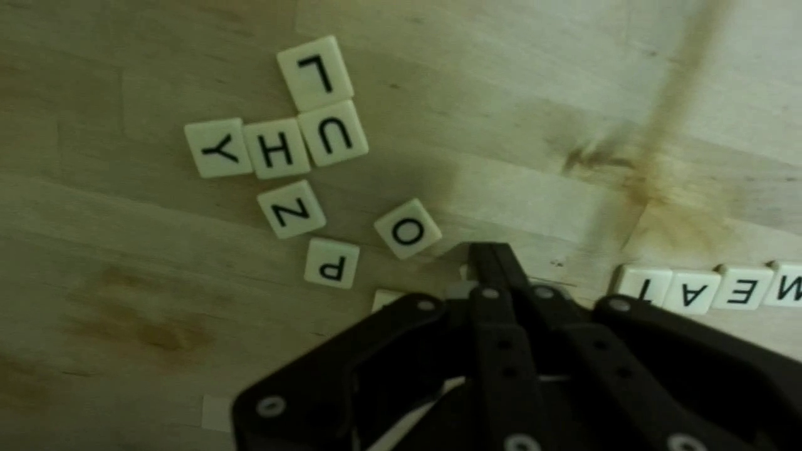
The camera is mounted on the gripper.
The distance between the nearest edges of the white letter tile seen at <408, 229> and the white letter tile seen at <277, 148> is 30 millimetres.
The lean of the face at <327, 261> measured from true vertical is 90 deg.
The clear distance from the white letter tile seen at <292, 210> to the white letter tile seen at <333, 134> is 9 millimetres.
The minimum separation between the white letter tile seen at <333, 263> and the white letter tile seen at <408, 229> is 10 millimetres.
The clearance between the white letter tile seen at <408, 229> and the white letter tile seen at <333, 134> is 24 millimetres.
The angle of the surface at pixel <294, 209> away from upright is 89 deg.
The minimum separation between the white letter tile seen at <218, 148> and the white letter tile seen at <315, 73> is 19 millimetres.
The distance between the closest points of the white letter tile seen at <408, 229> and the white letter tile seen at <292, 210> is 18 millimetres.
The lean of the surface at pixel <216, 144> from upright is 90 deg.
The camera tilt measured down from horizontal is 63 deg.
